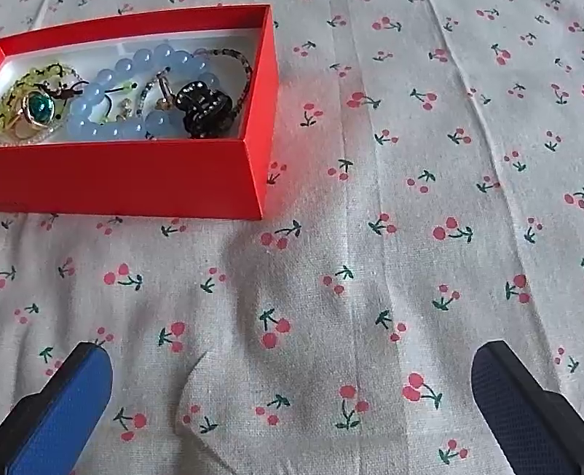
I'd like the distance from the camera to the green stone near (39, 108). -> ~19.6 centimeters
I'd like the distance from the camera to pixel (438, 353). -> ~17.3 centimeters
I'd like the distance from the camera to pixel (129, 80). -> ~21.4 centimeters
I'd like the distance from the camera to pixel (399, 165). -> ~21.5 centimeters
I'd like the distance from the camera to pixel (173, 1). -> ~28.1 centimeters
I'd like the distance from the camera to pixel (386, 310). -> ~18.5 centimeters
